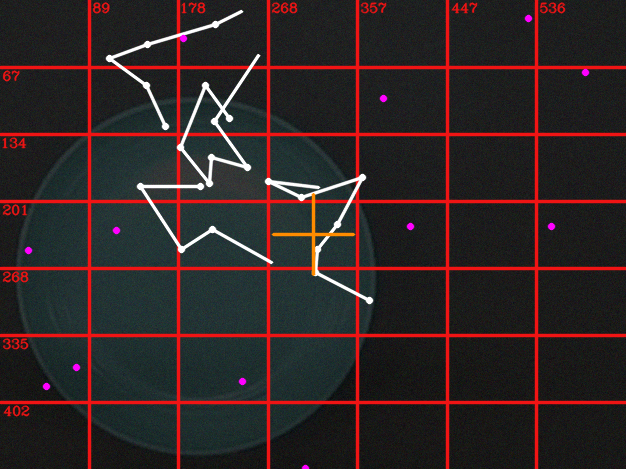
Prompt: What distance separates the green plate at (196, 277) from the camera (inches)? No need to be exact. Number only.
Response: 21

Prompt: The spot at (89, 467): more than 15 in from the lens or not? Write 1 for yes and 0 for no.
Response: 1

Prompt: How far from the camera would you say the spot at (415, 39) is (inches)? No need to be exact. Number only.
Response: 21

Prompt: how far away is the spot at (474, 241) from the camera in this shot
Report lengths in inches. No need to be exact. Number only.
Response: 21

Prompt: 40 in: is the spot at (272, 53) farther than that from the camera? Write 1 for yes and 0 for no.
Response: 0

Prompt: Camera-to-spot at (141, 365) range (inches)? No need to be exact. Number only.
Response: 21

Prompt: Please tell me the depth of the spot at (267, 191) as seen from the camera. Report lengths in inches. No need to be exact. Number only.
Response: 21

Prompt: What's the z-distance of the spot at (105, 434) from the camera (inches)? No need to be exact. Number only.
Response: 21

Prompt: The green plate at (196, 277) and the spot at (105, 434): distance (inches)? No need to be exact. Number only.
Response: 4

